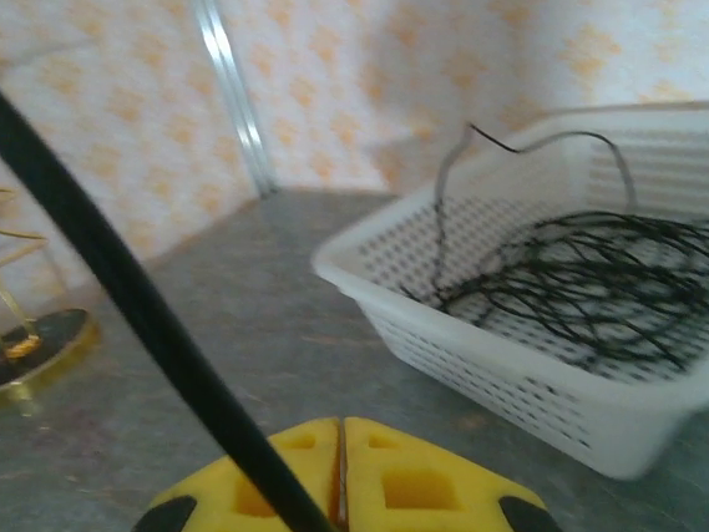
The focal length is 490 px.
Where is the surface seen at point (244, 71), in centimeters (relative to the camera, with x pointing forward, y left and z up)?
(83.2, 19.0, 33.6)

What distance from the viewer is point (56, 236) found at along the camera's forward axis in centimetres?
68.0

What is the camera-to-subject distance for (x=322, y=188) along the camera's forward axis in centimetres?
84.0

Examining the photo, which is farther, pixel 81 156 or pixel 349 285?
pixel 81 156

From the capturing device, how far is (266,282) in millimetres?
580

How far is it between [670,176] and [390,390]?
0.323 m

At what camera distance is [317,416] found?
0.370 meters

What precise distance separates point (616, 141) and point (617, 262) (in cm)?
13.4

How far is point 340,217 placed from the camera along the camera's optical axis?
2.295 ft

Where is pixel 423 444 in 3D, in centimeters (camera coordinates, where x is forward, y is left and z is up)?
(8.1, -1.1, -2.9)

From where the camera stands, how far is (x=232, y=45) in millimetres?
816

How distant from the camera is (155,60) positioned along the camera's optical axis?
748 mm

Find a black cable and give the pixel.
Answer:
[128, 293]

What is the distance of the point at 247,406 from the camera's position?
0.397 meters

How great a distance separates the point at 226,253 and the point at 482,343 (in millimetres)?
516

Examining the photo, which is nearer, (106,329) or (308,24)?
(106,329)

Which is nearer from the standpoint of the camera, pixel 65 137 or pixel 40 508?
pixel 40 508

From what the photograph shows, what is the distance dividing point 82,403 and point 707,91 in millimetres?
657
